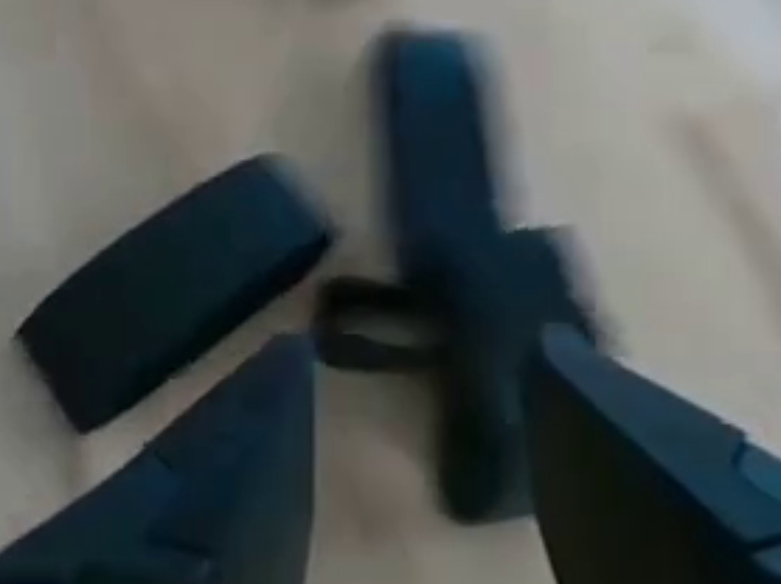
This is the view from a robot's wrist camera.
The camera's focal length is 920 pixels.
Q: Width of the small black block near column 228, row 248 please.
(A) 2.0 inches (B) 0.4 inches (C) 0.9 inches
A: (C)
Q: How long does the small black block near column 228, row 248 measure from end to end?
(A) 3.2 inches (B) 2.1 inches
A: (B)
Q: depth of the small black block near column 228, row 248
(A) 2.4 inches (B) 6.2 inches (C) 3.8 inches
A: (B)
